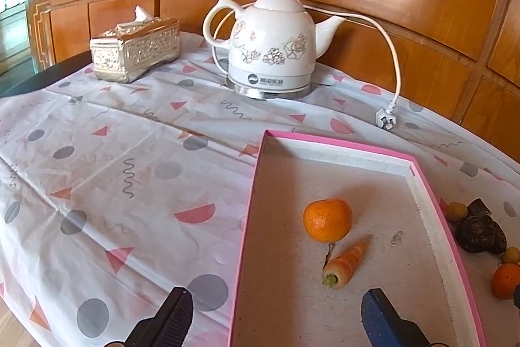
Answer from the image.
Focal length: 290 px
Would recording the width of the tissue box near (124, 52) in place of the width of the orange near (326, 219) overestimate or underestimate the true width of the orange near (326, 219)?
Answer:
overestimate
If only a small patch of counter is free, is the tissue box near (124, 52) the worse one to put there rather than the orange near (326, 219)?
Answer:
yes
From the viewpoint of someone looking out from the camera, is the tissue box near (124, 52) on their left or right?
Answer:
left
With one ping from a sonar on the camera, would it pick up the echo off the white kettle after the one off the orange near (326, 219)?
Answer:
yes
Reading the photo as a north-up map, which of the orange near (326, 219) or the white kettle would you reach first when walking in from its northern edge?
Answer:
the white kettle
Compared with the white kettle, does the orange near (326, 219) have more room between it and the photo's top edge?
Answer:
yes
